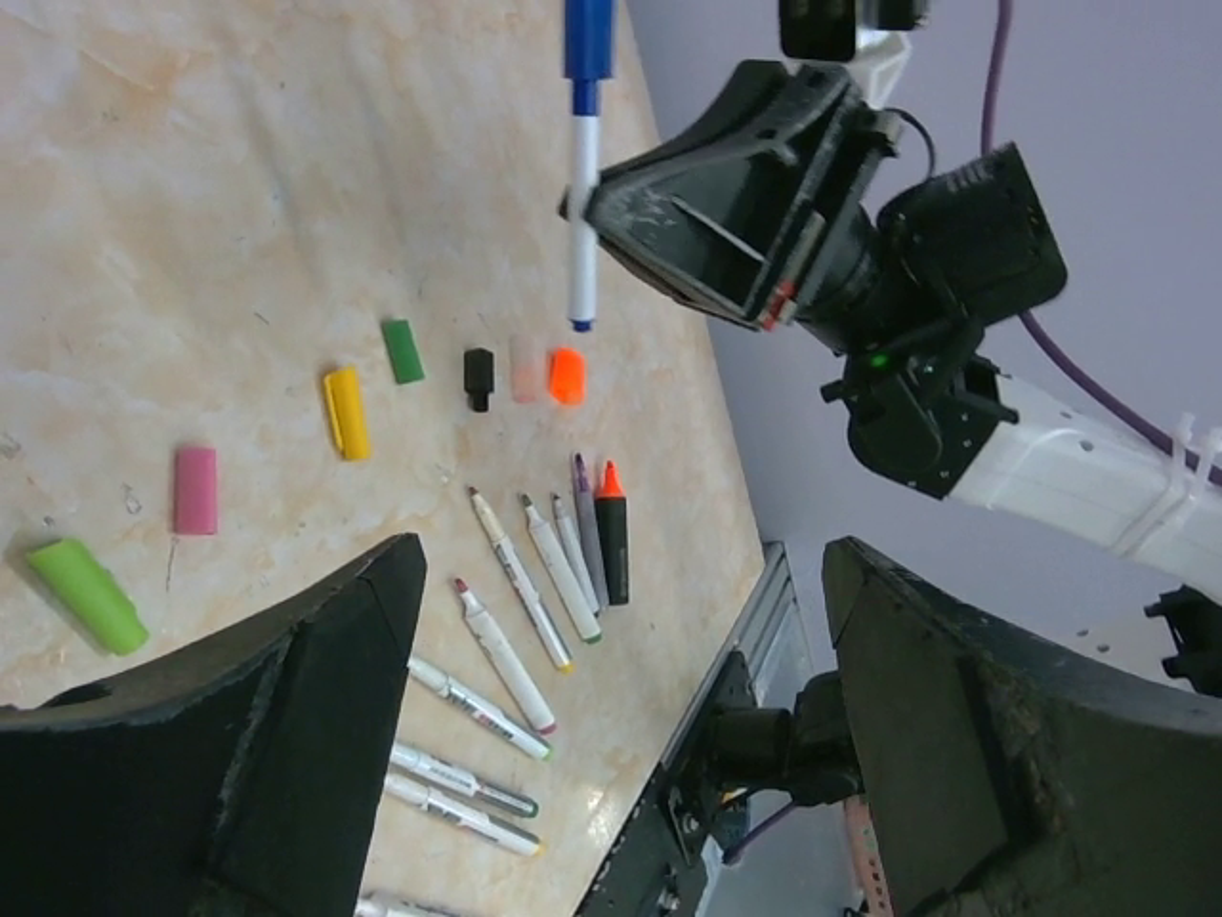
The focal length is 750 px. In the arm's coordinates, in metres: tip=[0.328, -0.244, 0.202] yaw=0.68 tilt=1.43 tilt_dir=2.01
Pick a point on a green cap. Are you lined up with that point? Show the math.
Green cap: pixel (83, 583)
Going straight down, the gripper lands at: (150, 639)
Error right in the picture ≈ -0.024 m
Error up in the picture ≈ 0.013 m
Picture right, in the arm's axes = (cos(yaw), sin(yaw)) = (cos(0.68), sin(0.68)) = (0.778, 0.629)
Picture up, in the arm's axes = (-sin(yaw), cos(yaw)) = (-0.629, 0.778)
Move = error right · picture right + error up · picture up = -0.024 · (0.778, 0.629) + 0.013 · (-0.629, 0.778) = (-0.027, -0.005) m
Target = tip + move = (0.328, -0.244) + (-0.027, -0.005) = (0.301, -0.249) m
Distance to move = √((-0.027)² + (-0.005)²) = 0.027 m
Lined up (within 0.02 m)? 0.027 ≥ 0.02, so no
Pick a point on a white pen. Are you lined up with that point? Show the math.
White pen: pixel (493, 530)
Going straight down, the gripper lands at: (150, 639)
Error right in the picture ≈ 0.169 m
Error up in the picture ≈ 0.088 m
Picture right, in the arm's axes = (cos(yaw), sin(yaw)) = (cos(0.68), sin(0.68)) = (0.778, 0.629)
Picture up, in the arm's axes = (-sin(yaw), cos(yaw)) = (-0.629, 0.778)
Move = error right · picture right + error up · picture up = 0.169 · (0.778, 0.629) + 0.088 · (-0.629, 0.778) = (0.076, 0.175) m
Target = tip + move = (0.328, -0.244) + (0.076, 0.175) = (0.404, -0.069) m
Distance to move = √(0.076² + 0.175²) = 0.191 m
Lined up (within 0.02 m)? 0.191 ≥ 0.02, so no
